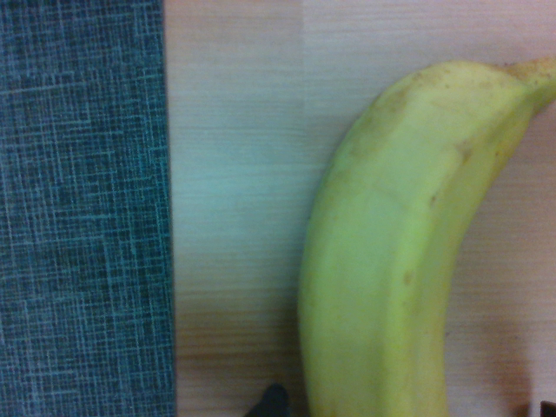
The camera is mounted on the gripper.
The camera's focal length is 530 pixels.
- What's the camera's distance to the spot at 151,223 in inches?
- Approximately 24.3 inches
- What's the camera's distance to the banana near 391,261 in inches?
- Approximately 4.2 inches
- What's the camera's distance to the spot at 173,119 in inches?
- Approximately 5.5 inches
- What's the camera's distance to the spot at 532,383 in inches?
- Approximately 5.6 inches
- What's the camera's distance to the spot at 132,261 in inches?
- Approximately 24.3 inches
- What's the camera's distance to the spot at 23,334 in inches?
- Approximately 24.6 inches
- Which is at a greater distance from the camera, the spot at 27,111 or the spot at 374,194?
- The spot at 27,111
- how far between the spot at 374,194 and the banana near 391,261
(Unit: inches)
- Approximately 0.6 inches
